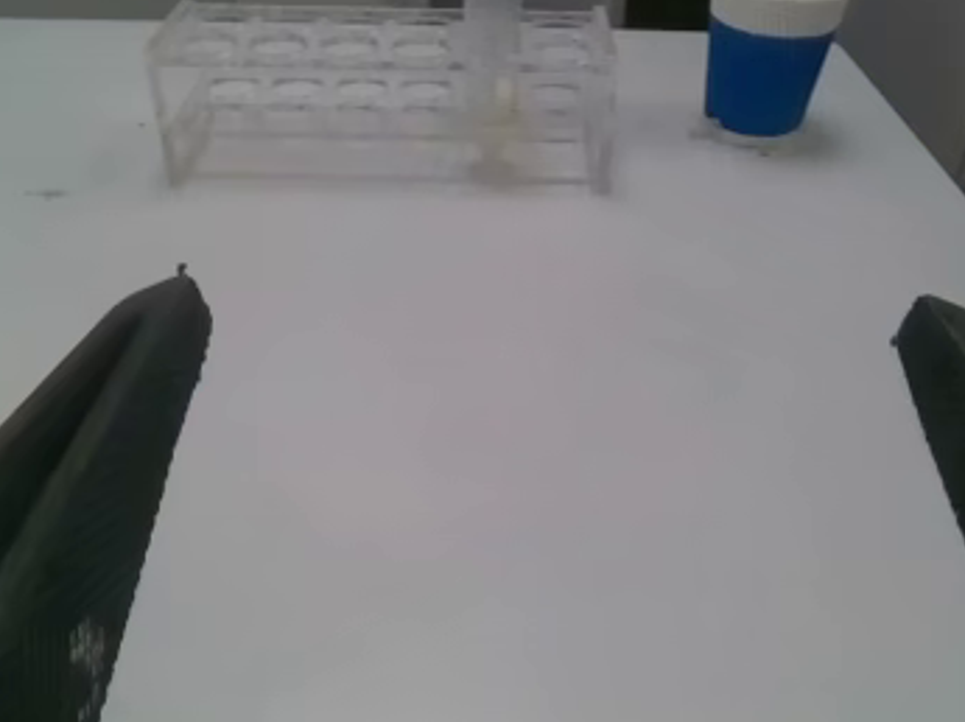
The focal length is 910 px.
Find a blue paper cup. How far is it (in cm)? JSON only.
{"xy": [773, 29], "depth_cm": 48.7}
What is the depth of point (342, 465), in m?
0.334
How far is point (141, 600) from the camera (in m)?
0.288
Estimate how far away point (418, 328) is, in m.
0.396
